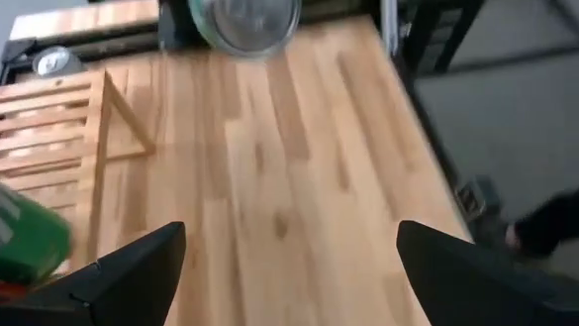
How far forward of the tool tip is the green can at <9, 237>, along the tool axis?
Approx. 10 cm
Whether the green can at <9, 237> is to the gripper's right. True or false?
False
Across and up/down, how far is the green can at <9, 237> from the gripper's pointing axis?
19 cm to the left and 6 cm down
